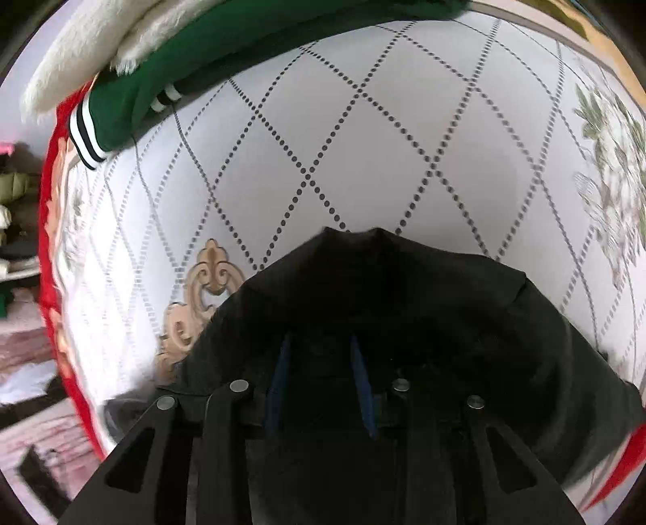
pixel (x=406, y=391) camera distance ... 7 cm
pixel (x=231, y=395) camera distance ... 7 cm
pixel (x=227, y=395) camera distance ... 7 cm
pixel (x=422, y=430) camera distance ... 5 cm
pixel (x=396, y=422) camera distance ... 6 cm
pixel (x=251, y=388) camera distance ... 7 cm
